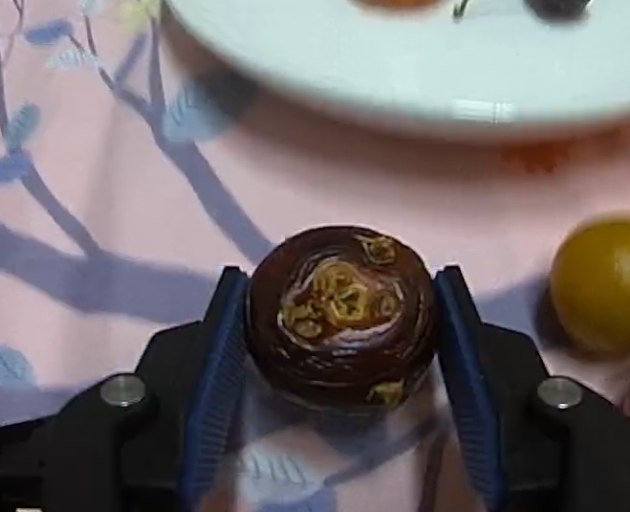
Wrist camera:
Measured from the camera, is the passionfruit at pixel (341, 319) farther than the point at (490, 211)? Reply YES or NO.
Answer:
NO
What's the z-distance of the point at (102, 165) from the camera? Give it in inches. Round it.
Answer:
8 in.
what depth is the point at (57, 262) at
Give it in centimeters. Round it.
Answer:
Close to 17 cm.
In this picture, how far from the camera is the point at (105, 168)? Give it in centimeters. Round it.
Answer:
That's 19 cm.
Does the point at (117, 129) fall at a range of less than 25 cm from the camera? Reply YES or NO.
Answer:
YES
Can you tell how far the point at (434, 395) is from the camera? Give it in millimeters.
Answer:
About 142 mm from the camera.
